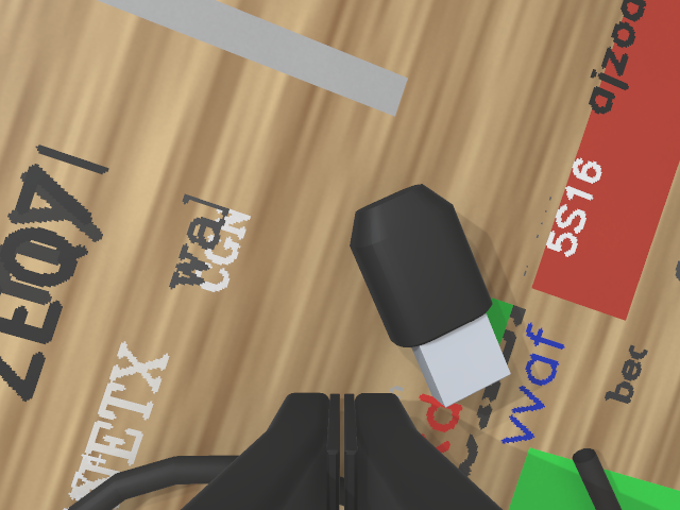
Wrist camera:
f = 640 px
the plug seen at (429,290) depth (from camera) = 12 cm
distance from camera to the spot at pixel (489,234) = 14 cm
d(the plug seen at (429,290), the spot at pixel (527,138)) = 4 cm
